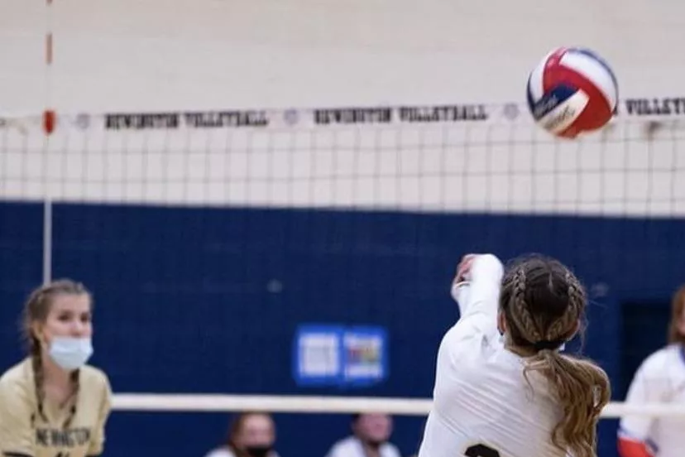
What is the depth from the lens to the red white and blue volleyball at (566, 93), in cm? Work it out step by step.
Edges: (525, 91), (618, 91)
Physical size parallel to the image plane ≈ 30.0 cm
Size in the image = 618 - 525 = 93 px
Focal length ≈ 3990 px
Distance from the camera = focal length · physical size / size in the image = 3990 · 30.0 / 93 = 1287.1 cm
